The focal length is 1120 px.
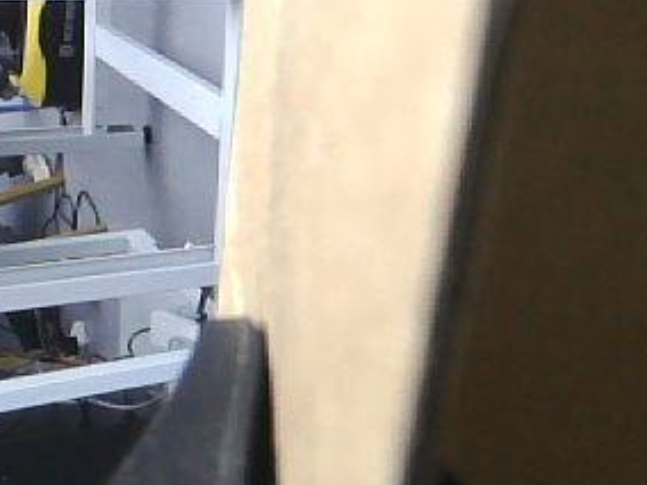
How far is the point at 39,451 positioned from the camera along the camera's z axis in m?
2.302

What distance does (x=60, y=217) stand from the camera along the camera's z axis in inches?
133.17

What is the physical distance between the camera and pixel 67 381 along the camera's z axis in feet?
6.772

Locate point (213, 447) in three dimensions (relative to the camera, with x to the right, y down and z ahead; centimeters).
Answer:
(-0.9, 1.6, 9.1)

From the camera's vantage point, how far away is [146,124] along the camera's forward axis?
2817 millimetres

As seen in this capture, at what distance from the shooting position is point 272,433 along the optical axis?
105 mm

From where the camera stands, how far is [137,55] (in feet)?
8.709

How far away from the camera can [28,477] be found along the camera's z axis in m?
2.291

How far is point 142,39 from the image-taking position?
279.3 centimetres

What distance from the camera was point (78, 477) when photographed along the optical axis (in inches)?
91.99
